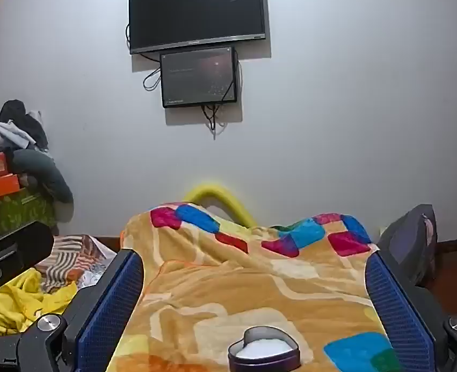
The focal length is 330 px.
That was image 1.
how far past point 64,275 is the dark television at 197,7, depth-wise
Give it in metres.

about 0.42 m

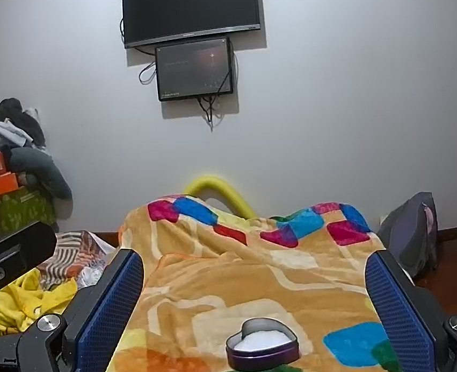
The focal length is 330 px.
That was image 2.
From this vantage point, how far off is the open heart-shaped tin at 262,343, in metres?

about 0.45 m

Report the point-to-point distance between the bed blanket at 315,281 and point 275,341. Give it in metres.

about 0.21 m

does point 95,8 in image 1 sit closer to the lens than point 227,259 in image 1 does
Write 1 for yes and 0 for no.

0

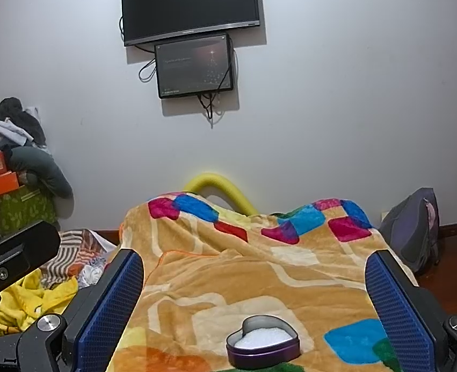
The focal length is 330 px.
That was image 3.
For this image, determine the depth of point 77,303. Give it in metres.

about 0.09 m

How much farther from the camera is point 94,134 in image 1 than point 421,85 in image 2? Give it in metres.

0.30 m

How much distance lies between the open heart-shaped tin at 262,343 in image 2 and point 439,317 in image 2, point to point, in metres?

about 0.42 m

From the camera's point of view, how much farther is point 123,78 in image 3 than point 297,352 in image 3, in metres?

about 1.30 m

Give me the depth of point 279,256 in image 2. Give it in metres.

about 0.90 m

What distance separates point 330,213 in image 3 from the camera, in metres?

about 0.99 m

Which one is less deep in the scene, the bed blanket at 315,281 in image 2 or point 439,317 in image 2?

point 439,317 in image 2

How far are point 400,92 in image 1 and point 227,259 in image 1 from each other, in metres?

about 1.35 m

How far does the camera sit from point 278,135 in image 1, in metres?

about 1.71 m

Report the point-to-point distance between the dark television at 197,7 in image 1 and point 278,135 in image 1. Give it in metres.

about 0.80 m

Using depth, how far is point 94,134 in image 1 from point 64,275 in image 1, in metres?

about 0.98 m

